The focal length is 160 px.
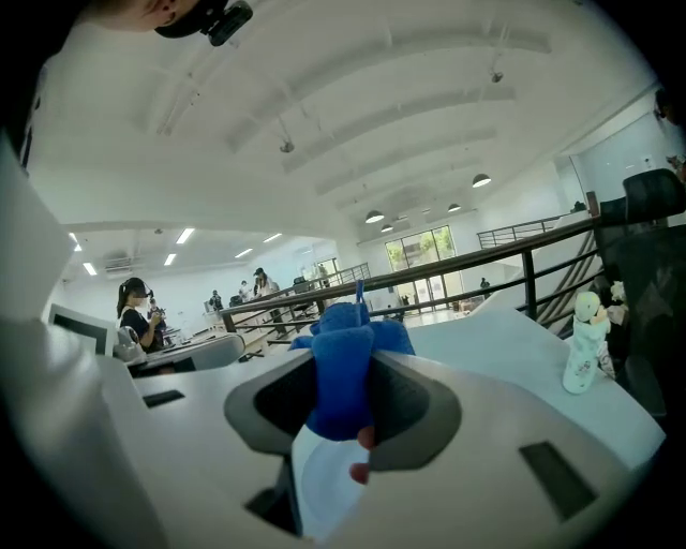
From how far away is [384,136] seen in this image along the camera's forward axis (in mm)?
3022

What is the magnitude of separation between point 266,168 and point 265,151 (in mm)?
510

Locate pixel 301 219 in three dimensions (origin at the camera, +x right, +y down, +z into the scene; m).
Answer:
(-1.076, -1.292, 4.214)

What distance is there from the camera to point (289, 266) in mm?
6384

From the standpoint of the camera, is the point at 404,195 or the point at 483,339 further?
the point at 404,195

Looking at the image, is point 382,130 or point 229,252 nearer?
point 382,130

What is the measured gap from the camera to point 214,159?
6.548ft

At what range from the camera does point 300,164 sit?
3353 millimetres

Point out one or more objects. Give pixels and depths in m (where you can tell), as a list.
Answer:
- cloth (345,358): 0.087 m
- plate (323,483)

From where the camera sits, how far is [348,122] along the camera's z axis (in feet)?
8.261

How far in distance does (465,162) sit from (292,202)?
221.13 inches

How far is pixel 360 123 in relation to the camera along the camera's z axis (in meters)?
2.607

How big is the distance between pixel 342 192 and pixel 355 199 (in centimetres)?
69.7

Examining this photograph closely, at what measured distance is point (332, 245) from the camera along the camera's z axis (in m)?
5.956

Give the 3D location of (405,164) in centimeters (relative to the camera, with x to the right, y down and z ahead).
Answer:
(188.6, -297.4, 402.4)

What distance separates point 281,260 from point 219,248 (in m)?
2.473

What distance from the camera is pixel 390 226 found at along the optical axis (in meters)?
6.432

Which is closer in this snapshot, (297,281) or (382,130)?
(382,130)
